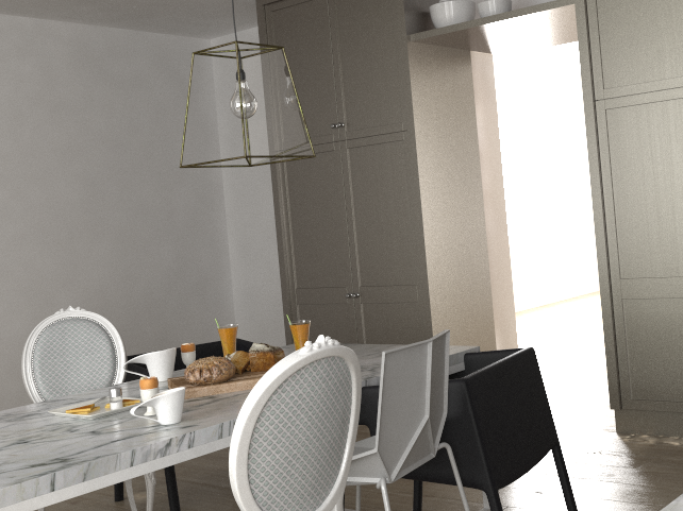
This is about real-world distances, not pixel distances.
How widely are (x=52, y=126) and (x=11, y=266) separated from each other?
33.3 inches

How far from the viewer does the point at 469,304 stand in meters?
5.03

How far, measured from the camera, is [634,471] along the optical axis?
3.58 meters

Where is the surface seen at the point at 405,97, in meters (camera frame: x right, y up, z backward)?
(0.33, 0.81, -4.75)

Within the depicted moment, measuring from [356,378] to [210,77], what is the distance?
4.77 m

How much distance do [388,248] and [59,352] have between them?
1980mm

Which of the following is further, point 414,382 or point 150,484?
point 150,484

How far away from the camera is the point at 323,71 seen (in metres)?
5.14

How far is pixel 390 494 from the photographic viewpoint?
3621mm

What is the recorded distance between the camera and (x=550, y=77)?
10059mm

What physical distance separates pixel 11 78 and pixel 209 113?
4.68 feet

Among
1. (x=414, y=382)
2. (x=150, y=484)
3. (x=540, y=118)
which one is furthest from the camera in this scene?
(x=540, y=118)

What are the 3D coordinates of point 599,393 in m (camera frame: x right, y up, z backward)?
(1.40, -0.75, -5.06)

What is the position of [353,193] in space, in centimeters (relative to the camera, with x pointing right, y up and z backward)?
(7, 33, -508)

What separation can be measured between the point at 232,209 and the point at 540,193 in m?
4.71

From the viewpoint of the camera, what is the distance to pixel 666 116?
153 inches

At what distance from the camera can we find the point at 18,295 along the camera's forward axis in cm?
537

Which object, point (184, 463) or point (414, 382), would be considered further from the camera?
point (184, 463)

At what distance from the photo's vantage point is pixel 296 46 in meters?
5.26

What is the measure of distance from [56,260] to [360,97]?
6.62 feet

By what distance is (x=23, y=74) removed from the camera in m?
5.44

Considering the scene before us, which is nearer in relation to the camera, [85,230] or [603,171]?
[603,171]

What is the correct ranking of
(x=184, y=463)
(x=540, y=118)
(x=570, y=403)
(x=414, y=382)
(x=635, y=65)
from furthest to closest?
(x=540, y=118), (x=570, y=403), (x=184, y=463), (x=635, y=65), (x=414, y=382)
